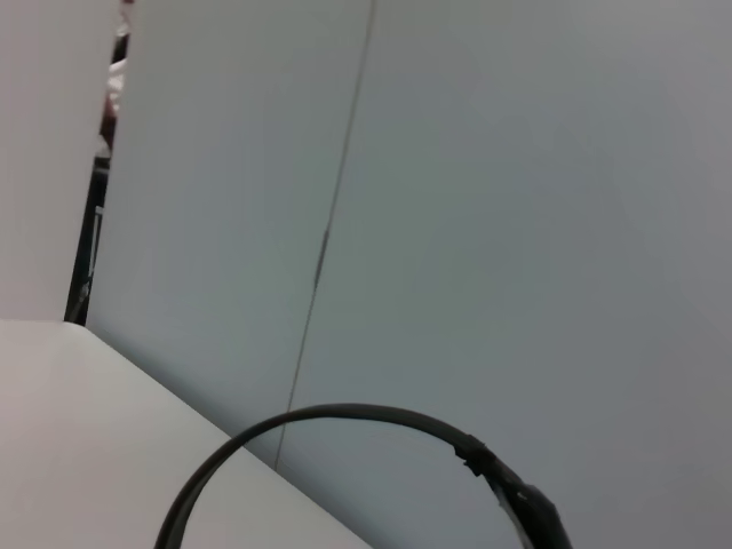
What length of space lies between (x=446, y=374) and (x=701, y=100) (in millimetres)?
227

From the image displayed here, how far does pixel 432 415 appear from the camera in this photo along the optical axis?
1.570 ft

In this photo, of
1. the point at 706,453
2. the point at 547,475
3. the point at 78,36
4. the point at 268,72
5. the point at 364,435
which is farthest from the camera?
the point at 78,36

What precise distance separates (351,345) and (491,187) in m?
0.17

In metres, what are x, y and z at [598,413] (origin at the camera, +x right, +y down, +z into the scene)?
(0.128, 0.078, 0.396)

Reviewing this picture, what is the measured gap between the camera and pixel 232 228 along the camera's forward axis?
653mm

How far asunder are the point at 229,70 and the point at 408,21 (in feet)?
0.74

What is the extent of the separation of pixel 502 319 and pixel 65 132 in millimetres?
556

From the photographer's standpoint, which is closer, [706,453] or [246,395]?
[706,453]

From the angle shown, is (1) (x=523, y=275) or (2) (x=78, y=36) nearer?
(1) (x=523, y=275)

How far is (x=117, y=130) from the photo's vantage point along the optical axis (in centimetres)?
81.7

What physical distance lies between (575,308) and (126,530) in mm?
311

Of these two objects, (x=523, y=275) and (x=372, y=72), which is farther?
(x=372, y=72)

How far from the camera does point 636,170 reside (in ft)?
1.27

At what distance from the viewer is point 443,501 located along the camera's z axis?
46.8cm

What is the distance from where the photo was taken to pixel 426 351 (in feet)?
1.60

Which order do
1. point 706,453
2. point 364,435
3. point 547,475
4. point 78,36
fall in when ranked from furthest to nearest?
1. point 78,36
2. point 364,435
3. point 547,475
4. point 706,453

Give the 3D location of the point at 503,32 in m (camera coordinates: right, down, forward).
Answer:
(0.084, -0.158, 0.453)

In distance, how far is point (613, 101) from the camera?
0.40 meters

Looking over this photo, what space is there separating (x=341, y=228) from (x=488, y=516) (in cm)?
24.2

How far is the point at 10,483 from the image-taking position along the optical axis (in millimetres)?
461

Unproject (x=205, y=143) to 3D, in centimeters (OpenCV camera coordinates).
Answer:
(-16.8, -13.2, 69.2)

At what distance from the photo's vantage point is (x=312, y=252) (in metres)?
0.57
